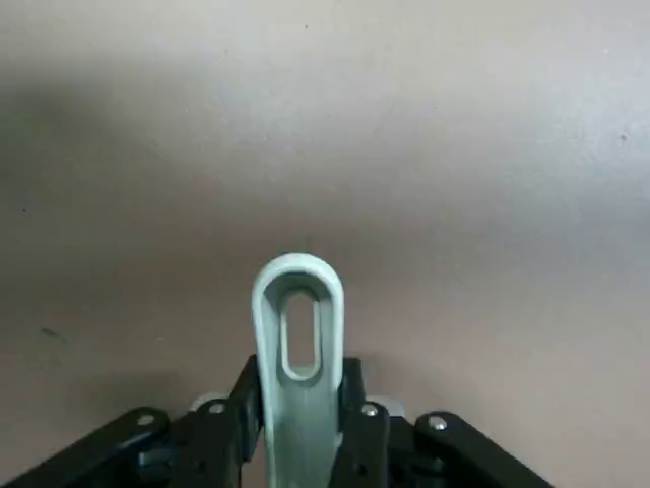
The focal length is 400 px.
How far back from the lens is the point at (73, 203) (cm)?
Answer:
Roughly 25.9 centimeters from the viewpoint.
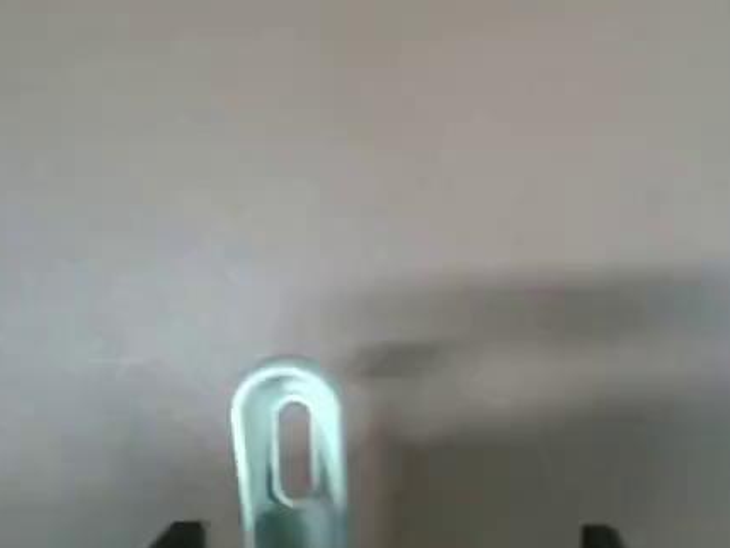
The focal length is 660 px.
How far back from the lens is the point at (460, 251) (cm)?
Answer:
Roughly 28.6 centimeters from the viewpoint.
